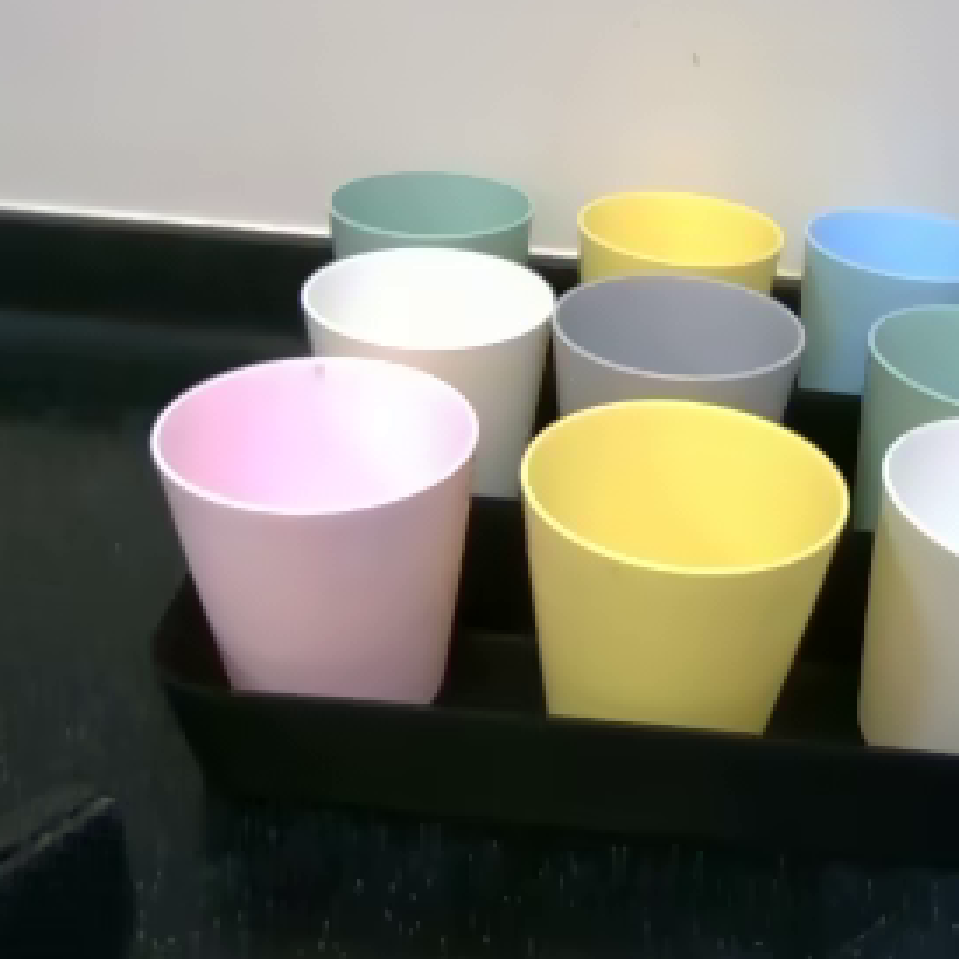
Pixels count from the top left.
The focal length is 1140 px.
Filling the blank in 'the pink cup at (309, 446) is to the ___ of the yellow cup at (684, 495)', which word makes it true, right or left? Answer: left
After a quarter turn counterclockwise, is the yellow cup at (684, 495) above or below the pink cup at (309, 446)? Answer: above
